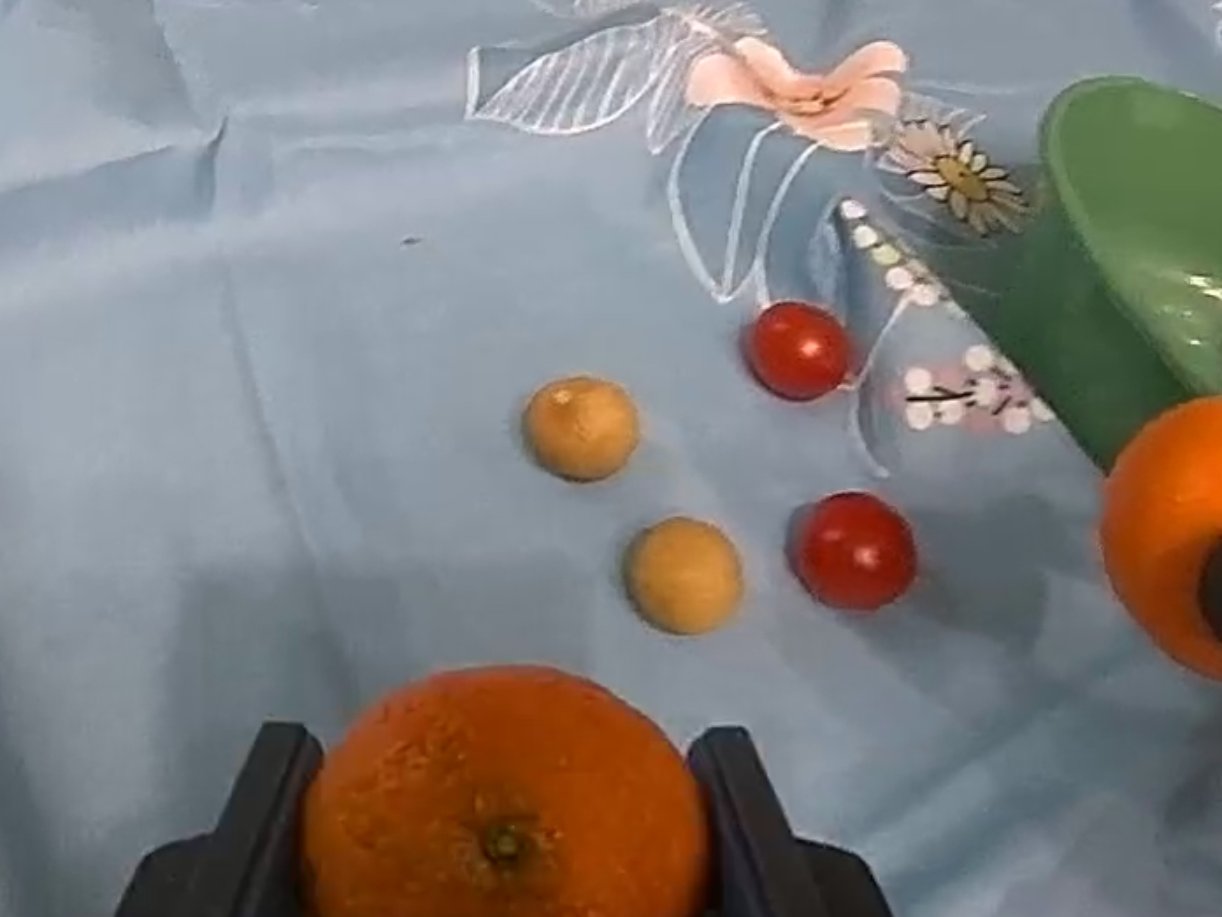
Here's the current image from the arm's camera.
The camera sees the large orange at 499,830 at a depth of 9 centimetres.
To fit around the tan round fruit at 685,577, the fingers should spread 3 centimetres.
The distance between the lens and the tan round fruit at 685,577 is 24 centimetres.
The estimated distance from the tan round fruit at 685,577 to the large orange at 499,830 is 15 centimetres.
